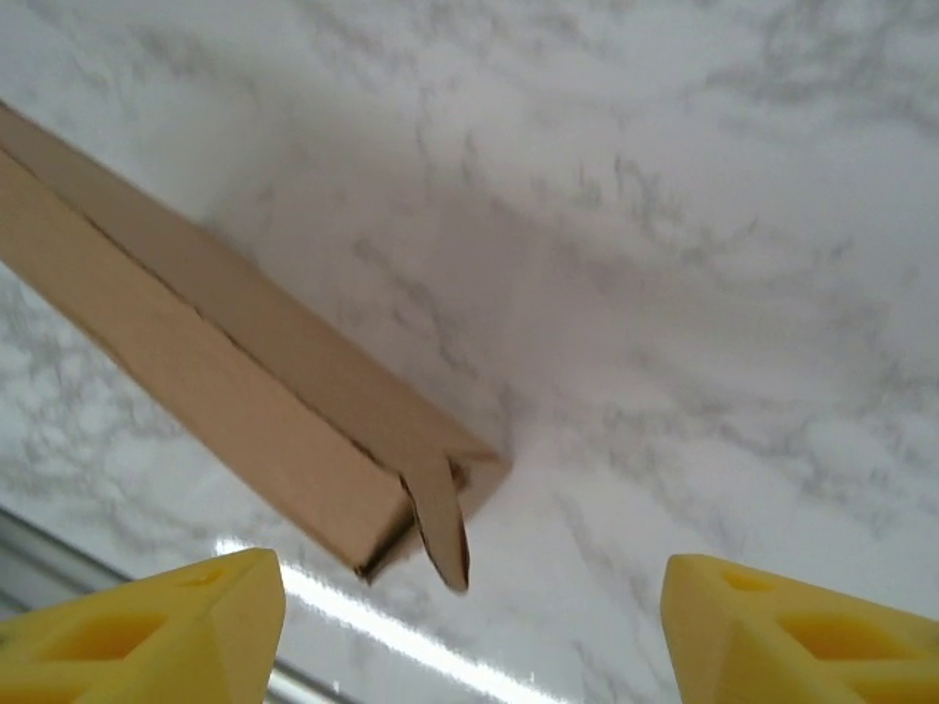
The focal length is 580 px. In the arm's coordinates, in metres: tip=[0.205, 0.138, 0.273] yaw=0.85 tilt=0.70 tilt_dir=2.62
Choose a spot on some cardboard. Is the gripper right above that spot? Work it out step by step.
Cardboard: at (317, 426)
Spot straight below the gripper: (544, 525)
Error right in the picture: about -0.065 m
Error up in the picture: about 0.036 m
Picture right, in the arm's axes = (cos(yaw), sin(yaw)) = (cos(0.85), sin(0.85)) = (0.660, 0.751)
Picture up, in the arm's axes = (-sin(yaw), cos(yaw)) = (-0.751, 0.660)
Move = error right * picture right + error up * picture up = -0.065 * (0.660, 0.751) + 0.036 * (-0.751, 0.660) = (-0.070, -0.025) m
New position = tip + move = (0.205, 0.138) + (-0.070, -0.025) = (0.135, 0.113) m
Length of the move = sqrt((-0.070)^2 + (-0.025)^2) = 0.074 m
Lined up (within 0.02 m)? 0.074 >= 0.02, so no
